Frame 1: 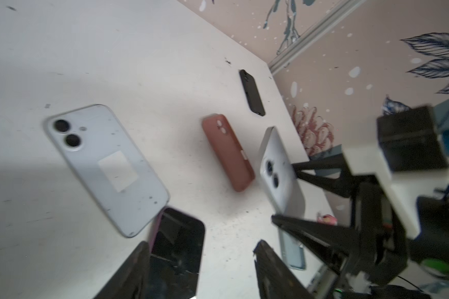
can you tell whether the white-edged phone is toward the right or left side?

left

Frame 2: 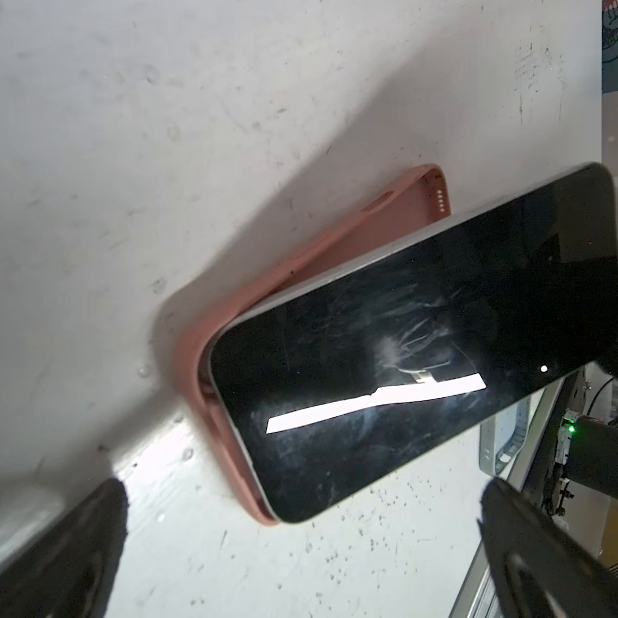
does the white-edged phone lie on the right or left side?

right

